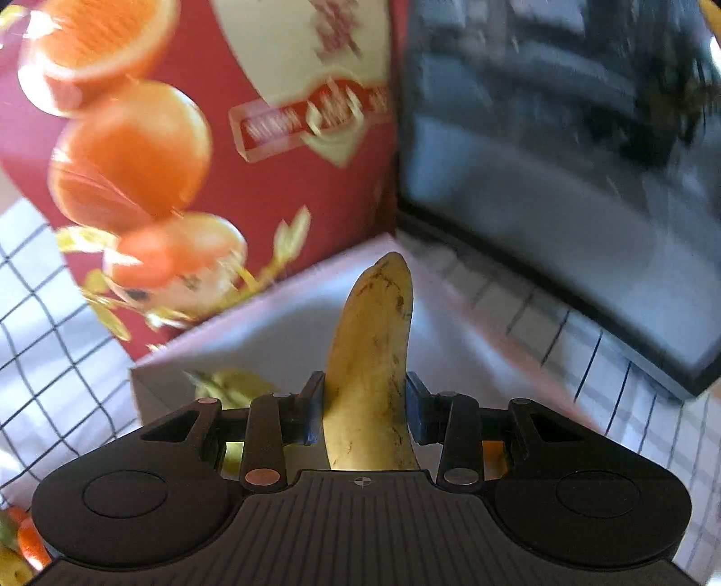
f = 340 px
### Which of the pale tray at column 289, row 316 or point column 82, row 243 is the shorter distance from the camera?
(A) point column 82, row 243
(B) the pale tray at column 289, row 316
A

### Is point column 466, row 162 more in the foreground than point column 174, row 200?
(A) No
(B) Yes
A

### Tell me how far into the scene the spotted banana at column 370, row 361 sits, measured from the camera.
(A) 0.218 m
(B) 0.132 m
B

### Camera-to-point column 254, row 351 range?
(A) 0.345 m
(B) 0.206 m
B

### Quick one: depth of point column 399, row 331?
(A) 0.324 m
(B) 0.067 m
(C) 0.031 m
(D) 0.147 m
D

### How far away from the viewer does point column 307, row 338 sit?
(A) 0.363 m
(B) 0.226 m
B

